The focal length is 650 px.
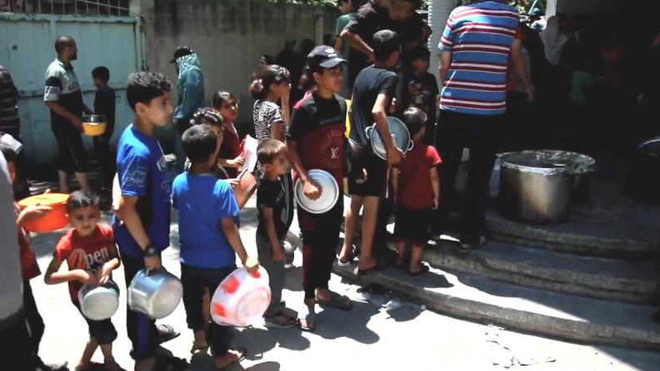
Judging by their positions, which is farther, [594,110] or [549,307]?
[594,110]

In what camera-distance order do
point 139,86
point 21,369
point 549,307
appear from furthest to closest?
point 549,307, point 139,86, point 21,369

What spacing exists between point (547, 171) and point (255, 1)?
770 centimetres

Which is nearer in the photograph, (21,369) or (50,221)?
(21,369)

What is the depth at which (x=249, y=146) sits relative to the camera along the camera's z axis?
4782 mm

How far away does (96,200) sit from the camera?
11.6 feet

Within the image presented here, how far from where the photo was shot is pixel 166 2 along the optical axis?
32.1 feet

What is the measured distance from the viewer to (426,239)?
15.9ft

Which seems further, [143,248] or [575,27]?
[575,27]

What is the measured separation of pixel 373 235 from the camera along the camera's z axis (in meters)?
4.94

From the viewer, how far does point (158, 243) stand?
3.60 meters

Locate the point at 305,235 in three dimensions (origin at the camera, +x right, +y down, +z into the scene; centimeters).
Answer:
(-17, 35, 454)

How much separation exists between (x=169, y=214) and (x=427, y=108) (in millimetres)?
2312

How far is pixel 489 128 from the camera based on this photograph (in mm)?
4689

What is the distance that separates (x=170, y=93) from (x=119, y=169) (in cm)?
49

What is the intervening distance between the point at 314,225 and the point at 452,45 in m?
1.64

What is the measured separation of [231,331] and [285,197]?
101 cm

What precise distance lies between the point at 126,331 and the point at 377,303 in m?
1.77

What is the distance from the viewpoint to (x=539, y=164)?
5317mm

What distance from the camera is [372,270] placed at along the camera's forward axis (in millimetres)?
5000

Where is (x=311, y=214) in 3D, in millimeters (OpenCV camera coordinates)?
(-124, 200, 4436)

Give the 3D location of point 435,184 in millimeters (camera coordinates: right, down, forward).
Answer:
(778, -9, 4790)

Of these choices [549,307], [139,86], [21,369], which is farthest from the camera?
[549,307]
